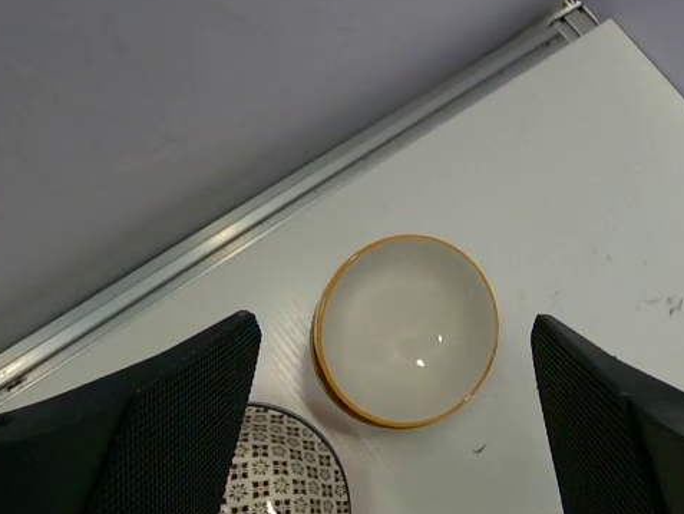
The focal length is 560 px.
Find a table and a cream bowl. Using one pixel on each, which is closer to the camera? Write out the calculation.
Table: pixel (633, 168), depth ≈ 51.5 cm
Cream bowl: pixel (439, 286), depth ≈ 36.0 cm
Compare the depths: 36.0 < 51.5
Closer: cream bowl
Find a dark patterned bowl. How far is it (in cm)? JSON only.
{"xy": [281, 506], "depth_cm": 31.7}
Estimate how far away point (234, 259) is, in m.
0.408
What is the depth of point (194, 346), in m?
0.113
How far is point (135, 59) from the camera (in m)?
0.253
